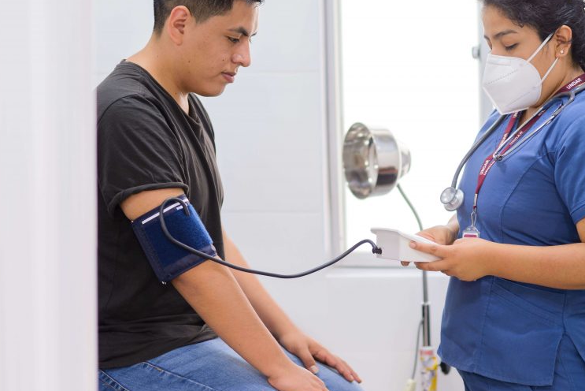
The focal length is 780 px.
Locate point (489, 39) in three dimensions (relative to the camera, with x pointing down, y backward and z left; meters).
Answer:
(-0.31, -1.53, -0.39)

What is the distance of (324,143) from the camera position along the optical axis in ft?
8.13

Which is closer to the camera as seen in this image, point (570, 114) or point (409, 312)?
point (570, 114)

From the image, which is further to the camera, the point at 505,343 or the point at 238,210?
the point at 238,210

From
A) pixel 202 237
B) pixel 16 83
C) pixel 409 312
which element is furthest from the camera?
pixel 409 312

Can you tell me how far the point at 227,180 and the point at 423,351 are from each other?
797 mm

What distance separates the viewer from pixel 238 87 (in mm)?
2461

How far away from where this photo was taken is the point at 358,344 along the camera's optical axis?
250cm

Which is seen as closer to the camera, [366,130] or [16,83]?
[16,83]

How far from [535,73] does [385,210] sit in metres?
1.18

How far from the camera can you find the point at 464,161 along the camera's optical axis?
1.59 metres

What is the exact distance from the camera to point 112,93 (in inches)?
56.5

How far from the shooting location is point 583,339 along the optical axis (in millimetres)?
1397

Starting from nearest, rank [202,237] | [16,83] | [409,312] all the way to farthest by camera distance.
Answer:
[16,83] → [202,237] → [409,312]

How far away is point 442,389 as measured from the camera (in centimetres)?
248

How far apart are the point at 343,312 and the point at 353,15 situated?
0.95 meters

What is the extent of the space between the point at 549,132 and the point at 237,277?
763mm

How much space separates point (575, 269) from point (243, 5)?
809 mm

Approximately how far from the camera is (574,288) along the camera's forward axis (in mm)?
1360

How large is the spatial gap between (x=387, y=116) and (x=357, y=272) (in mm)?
515

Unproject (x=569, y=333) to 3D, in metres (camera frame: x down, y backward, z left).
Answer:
(0.25, -1.40, -0.50)

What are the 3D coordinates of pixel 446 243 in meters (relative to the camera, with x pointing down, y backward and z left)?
(0.10, -1.68, -0.33)

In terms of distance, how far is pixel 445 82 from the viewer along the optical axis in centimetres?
250
